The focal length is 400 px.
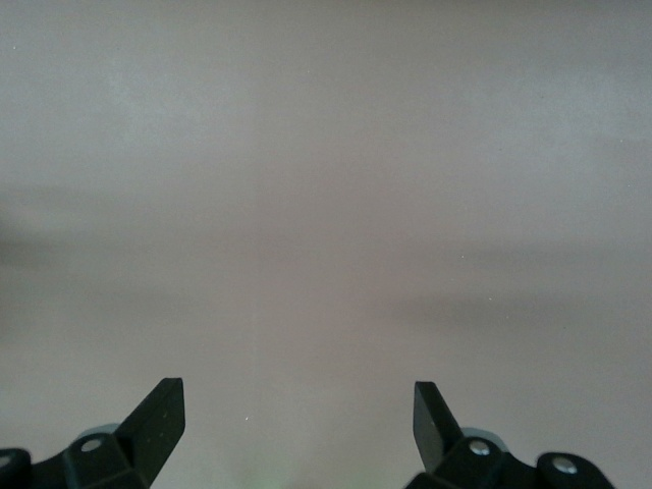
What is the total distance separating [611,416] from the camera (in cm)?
61.5

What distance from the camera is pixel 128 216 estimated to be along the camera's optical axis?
56.7 cm

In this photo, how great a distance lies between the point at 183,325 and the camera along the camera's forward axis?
60.0 centimetres

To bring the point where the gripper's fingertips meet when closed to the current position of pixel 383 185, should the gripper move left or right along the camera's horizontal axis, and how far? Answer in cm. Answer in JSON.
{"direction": "right", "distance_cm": 8.8}

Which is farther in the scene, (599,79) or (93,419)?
(93,419)

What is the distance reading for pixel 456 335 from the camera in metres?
0.595

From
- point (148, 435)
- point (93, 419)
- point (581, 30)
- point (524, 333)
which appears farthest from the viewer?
point (93, 419)

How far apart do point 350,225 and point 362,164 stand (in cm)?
8.7

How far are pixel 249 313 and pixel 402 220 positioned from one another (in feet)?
0.873

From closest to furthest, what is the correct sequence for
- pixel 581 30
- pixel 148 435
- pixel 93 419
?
pixel 148 435
pixel 581 30
pixel 93 419

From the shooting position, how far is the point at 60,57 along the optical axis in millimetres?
525

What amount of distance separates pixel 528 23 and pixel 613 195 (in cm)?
26.3

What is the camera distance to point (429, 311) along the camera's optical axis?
1.931ft

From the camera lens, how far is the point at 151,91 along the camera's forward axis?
0.532 meters

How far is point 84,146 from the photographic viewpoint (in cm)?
54.8

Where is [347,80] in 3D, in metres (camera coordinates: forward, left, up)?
(0.525, -0.026, 0.221)

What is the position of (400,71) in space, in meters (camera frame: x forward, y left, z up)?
(0.522, -0.096, 0.232)

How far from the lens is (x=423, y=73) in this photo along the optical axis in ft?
1.712

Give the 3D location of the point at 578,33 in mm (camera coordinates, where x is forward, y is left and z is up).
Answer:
(509, -325, 278)

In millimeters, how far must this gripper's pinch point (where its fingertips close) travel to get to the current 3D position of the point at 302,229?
413

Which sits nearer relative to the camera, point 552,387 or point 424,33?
point 424,33

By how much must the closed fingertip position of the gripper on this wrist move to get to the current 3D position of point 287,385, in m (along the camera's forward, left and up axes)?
(0.454, 0.053, -0.159)

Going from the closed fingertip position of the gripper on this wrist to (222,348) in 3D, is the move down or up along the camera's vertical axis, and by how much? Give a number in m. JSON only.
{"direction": "down", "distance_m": 0.099}

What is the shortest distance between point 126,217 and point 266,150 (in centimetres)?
22.7

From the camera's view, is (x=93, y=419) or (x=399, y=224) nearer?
(x=399, y=224)

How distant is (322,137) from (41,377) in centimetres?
58.1

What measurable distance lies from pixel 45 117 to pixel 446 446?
0.649 meters
